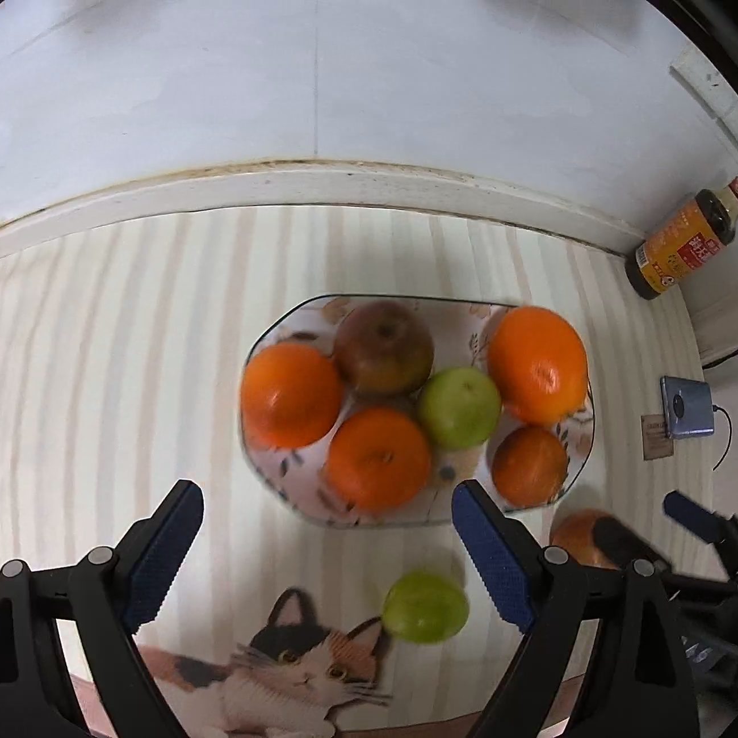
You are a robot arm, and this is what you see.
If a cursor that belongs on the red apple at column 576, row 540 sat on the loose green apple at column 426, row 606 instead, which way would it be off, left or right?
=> left
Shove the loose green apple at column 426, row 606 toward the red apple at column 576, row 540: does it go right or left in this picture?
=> right
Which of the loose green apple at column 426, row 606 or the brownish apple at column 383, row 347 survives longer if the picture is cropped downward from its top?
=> the loose green apple
